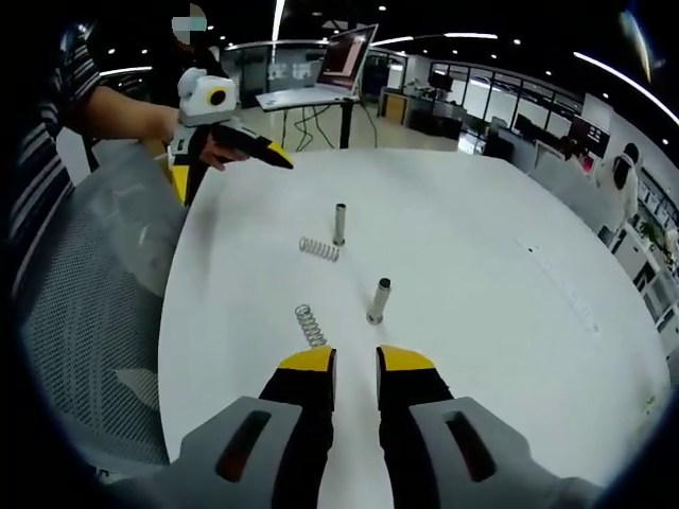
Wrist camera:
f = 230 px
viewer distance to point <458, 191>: 46.9 cm.
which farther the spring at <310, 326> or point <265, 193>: Point <265, 193>.
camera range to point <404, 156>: 60.1 cm.
